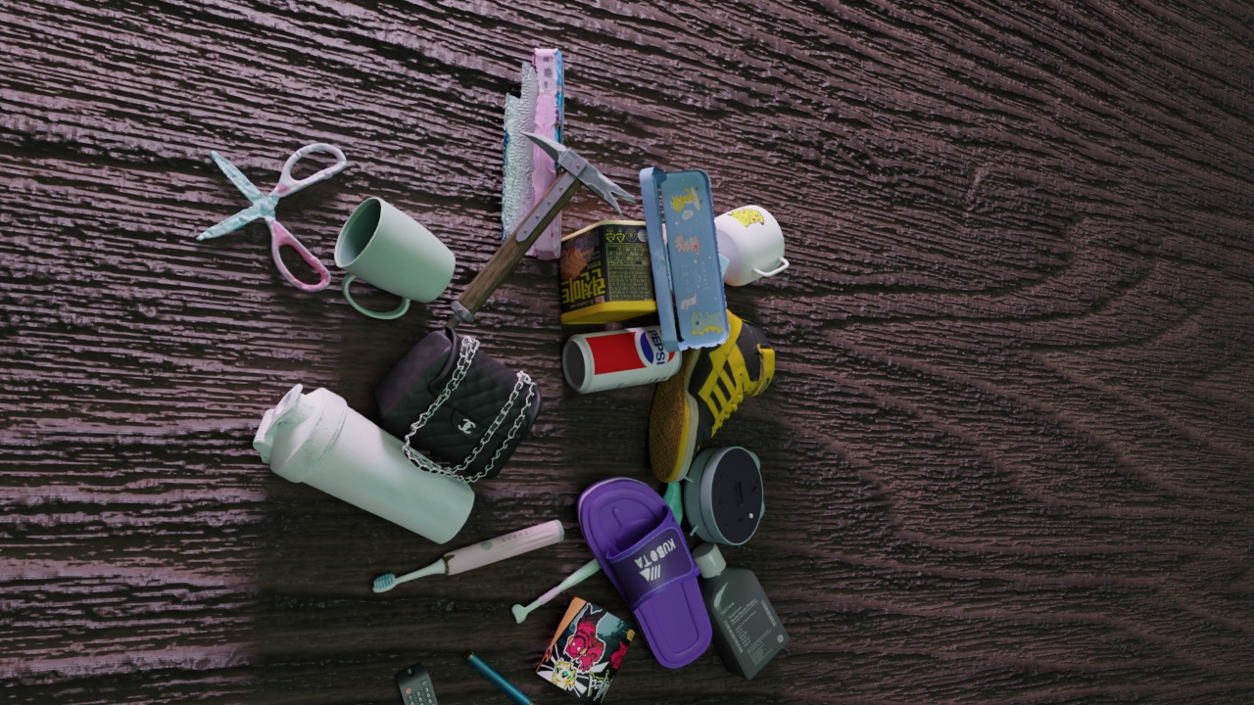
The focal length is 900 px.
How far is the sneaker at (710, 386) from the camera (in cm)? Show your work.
Edges: (765, 336), (649, 462)
Physical size across the view ≈ 21.6 cm
Size in the image = √((765 − 649)² + (462 − 336)²) = 171 px
Distance = focal length × physical size ÷ size in the image = 900 × 21.6 ÷ 171 = 113.7 cm
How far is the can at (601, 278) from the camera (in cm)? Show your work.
Edges: (607, 220), (607, 323)
Physical size across the view ≈ 11.9 cm
Size in the image = 323 − 220 = 103 px
Distance = focal length × physical size ÷ size in the image = 900 × 11.9 ÷ 103 = 104.0 cm
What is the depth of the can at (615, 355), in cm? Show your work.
Edges: (561, 368), (681, 352)
Physical size across the view ≈ 14.5 cm
Size in the image = √((681 − 561)² + (368 − 352)²) = 121 px
Distance = focal length × physical size ÷ size in the image = 900 × 14.5 ÷ 121 = 107.9 cm
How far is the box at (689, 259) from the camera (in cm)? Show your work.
Edges: (673, 172), (697, 348)
Physical size across the view ≈ 20.5 cm
Size in the image = √((697 − 673)² + (348 − 172)²) = 178 px
Distance = focal length × physical size ÷ size in the image = 900 × 20.5 ÷ 178 = 103.7 cm
